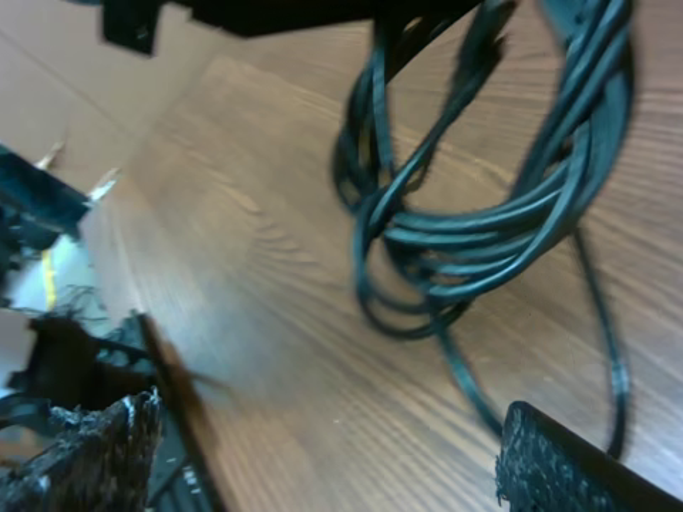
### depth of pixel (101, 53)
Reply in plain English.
The z-distance from the camera to pixel (101, 53) is 0.782 meters.

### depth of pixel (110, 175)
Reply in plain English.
The z-distance from the camera to pixel (110, 175) is 0.877 meters.

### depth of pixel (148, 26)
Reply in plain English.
The z-distance from the camera to pixel (148, 26) is 0.114 meters.

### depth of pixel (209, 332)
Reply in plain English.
The z-distance from the camera to pixel (209, 332) is 0.503 meters.

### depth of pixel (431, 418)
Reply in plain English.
The z-distance from the camera to pixel (431, 418) is 0.323 meters.

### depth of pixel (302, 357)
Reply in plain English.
The z-distance from the camera to pixel (302, 357) is 0.413 meters.

